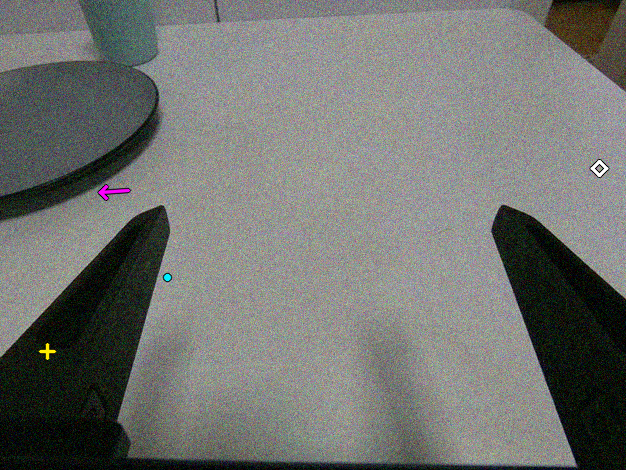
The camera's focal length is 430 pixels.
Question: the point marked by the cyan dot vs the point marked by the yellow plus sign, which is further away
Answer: the point marked by the cyan dot

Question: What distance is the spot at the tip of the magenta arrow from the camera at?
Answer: approx. 30.2 centimeters

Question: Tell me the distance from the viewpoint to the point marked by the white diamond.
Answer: approx. 31.2 centimeters

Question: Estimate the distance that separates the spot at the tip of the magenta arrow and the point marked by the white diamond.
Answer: approx. 36.0 centimeters

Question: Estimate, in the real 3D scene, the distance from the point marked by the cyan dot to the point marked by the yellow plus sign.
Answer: approx. 16.8 centimeters

